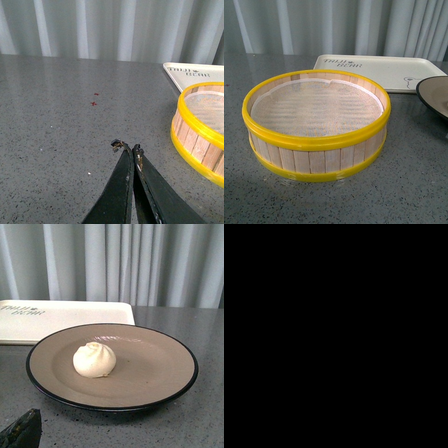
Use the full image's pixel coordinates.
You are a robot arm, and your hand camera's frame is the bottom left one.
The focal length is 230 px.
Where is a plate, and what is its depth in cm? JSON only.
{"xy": [168, 368], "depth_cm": 31.4}
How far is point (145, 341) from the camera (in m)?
0.370
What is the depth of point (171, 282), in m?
0.677
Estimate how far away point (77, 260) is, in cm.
65.4
